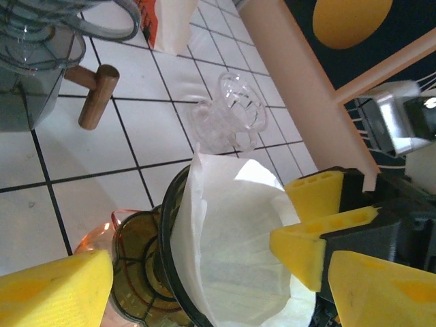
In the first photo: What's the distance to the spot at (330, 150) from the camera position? Approx. 71.6 cm
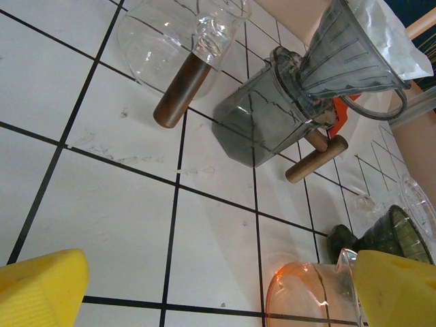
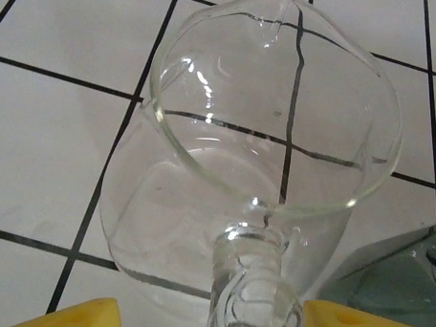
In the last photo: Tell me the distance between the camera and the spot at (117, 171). Approx. 20.5 cm
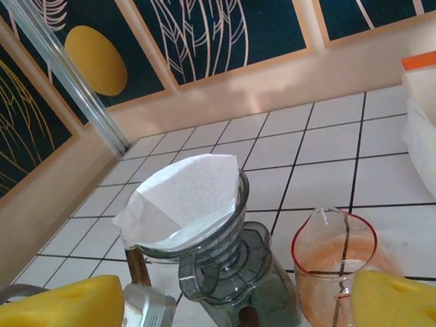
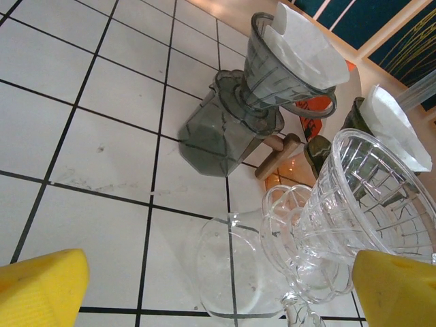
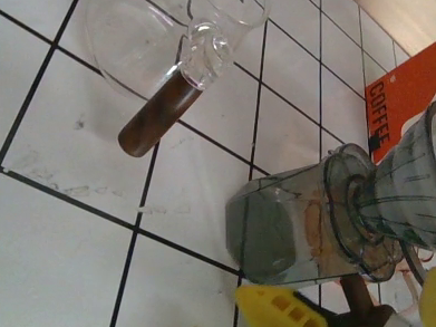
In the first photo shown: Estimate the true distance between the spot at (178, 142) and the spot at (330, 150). Approx. 48.0 cm
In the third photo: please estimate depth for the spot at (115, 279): Approx. 17.9 cm
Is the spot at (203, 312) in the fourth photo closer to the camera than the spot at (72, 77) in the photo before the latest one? No
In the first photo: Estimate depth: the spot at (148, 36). Approx. 43.7 cm
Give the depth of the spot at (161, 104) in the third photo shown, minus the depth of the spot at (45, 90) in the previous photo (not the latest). -8.8 cm
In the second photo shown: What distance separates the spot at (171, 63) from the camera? Approx. 31.9 cm
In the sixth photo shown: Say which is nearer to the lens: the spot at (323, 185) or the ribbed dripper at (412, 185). The ribbed dripper at (412, 185)
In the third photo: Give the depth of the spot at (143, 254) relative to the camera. Approx. 18.5 cm
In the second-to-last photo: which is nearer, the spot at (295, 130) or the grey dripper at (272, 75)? The grey dripper at (272, 75)
